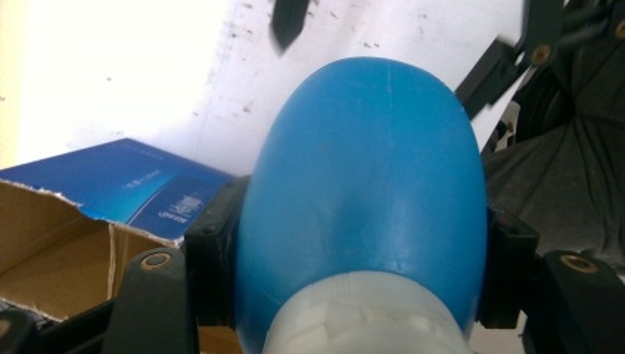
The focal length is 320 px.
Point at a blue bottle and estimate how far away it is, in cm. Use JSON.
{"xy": [366, 199], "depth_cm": 6.8}
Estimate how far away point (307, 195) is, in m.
0.071
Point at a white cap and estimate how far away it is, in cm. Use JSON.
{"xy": [366, 311], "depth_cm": 5.4}
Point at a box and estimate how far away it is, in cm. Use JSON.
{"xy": [105, 202], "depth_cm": 23.6}
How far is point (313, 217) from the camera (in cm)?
6.9
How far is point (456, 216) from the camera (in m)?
0.071
